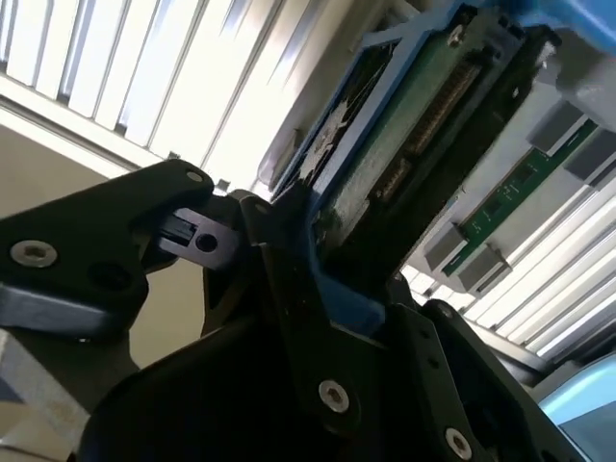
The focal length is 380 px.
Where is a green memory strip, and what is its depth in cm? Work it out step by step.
Location: (537, 166)
Endpoints: (502, 181), (523, 201)
Span in the image = √((523 - 502)² + (201 - 181)²) = 29 px
Real span ≈ 2.1 cm
Distance = focal length · real span / span in the image = 380 · 2.1 / 29 = 27.5 cm
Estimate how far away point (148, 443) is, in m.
0.054
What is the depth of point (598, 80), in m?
0.111
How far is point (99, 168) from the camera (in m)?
0.299
